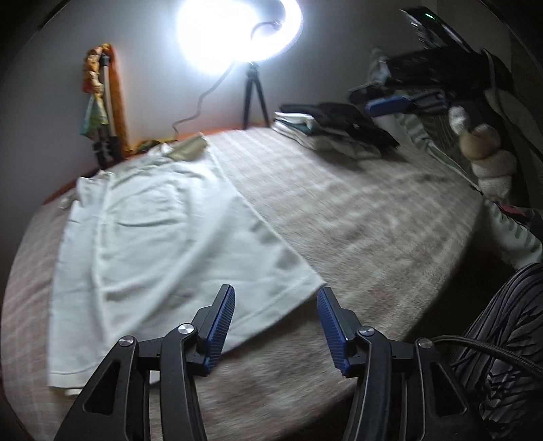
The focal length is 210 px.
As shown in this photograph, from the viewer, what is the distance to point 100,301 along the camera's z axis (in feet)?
0.490

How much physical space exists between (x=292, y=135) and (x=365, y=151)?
174 mm

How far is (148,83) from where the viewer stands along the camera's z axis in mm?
360

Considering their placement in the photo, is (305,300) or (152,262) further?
(152,262)

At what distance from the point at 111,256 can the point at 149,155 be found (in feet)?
0.964

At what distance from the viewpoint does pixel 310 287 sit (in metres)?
0.171

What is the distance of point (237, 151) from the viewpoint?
40.0 centimetres

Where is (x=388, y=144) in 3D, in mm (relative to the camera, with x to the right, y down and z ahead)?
(283, -225, 431)

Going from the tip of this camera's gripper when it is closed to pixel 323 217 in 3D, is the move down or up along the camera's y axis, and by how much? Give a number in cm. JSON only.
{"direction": "up", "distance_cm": 5.6}

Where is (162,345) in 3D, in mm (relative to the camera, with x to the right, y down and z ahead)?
(-43, 42, 63)

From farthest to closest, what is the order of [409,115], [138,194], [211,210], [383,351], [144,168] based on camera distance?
1. [409,115]
2. [144,168]
3. [138,194]
4. [211,210]
5. [383,351]

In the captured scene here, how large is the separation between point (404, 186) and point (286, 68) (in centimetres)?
52.8

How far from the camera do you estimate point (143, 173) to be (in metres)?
0.330

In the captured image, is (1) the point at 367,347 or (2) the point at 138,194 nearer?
(1) the point at 367,347

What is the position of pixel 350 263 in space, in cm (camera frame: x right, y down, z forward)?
(7.7, 3.0, 20.3)

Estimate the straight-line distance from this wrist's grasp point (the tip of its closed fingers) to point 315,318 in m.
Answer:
0.057

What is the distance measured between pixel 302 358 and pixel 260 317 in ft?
0.154

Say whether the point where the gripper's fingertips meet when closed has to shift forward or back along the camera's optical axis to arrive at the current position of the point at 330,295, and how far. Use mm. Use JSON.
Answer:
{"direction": "back", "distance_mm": 25}

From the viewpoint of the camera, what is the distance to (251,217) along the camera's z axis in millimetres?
248

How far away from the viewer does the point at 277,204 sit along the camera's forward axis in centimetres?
27.0

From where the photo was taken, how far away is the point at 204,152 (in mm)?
375

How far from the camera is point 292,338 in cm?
14.8

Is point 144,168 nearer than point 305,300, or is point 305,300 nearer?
point 305,300

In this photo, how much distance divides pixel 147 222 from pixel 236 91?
48.4 cm

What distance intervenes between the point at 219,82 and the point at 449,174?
0.744m

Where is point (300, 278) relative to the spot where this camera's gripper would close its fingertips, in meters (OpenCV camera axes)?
(0.023, 0.004, 0.051)

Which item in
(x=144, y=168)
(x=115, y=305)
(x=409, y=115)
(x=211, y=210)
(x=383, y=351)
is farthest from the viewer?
(x=409, y=115)
